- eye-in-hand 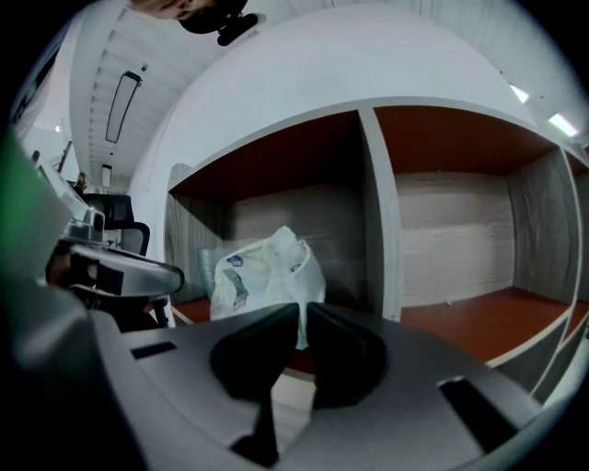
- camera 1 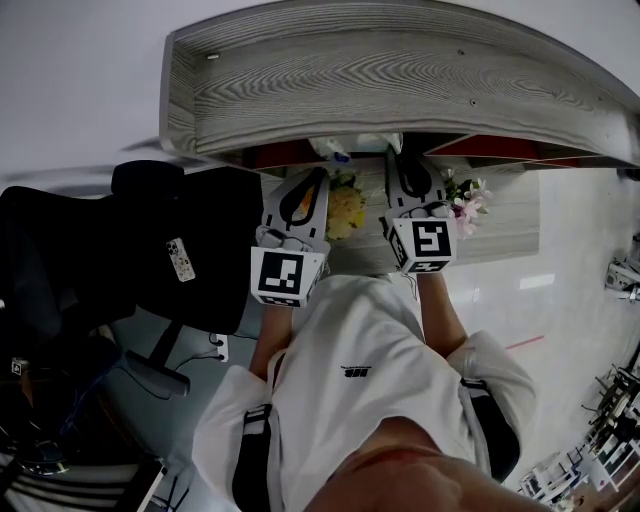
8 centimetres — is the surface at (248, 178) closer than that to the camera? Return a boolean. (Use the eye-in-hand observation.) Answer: false
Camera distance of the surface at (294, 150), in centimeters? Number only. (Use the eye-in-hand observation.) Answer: 12.7
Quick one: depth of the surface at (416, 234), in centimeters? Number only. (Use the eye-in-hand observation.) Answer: 16.1
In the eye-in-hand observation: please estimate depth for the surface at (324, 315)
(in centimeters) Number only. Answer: 8.9
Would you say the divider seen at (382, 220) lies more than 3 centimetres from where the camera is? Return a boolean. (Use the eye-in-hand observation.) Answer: true
